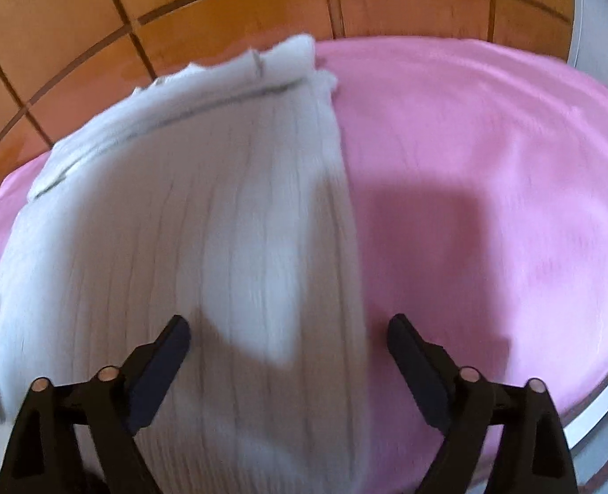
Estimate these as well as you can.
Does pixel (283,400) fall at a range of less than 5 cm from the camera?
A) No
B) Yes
A)
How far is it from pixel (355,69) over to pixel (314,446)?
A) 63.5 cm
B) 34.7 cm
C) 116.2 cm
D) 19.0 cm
B)
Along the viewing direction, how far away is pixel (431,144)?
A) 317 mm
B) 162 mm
B)
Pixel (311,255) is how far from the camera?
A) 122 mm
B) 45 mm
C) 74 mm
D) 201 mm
A)
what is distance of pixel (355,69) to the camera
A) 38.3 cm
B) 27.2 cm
B)
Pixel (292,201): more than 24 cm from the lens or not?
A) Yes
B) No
B)
